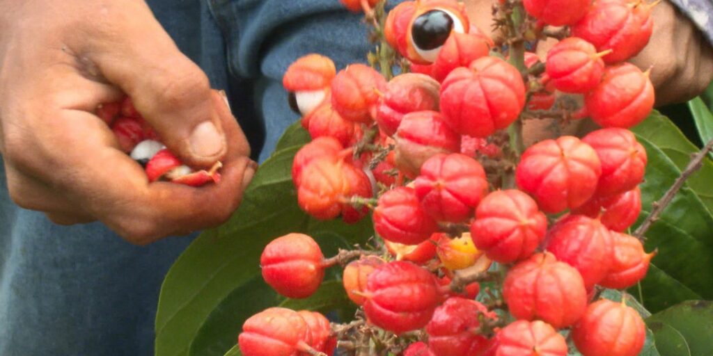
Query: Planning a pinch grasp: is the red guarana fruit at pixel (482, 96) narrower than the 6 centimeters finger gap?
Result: yep
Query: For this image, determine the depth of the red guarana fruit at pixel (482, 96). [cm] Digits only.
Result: 35
